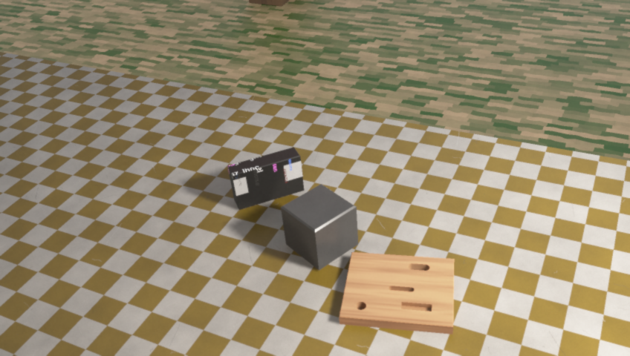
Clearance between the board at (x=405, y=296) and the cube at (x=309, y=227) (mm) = 9
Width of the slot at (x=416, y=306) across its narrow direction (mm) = 7
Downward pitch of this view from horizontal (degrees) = 37
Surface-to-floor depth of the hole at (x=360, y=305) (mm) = 8
